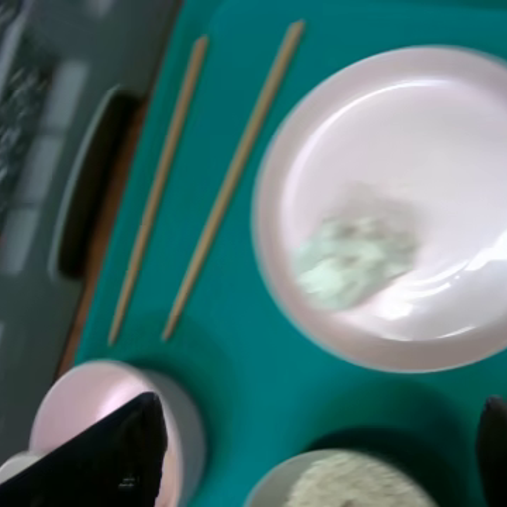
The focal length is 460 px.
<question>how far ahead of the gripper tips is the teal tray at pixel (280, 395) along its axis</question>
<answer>15.9 centimetres</answer>
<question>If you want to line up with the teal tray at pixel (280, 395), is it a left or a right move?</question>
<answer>Left</answer>
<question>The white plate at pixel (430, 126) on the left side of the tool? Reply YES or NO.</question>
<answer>NO</answer>
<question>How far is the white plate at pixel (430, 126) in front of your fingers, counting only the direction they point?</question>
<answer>21.1 centimetres</answer>
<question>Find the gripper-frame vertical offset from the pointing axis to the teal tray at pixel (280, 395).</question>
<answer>Down by 13.7 centimetres</answer>
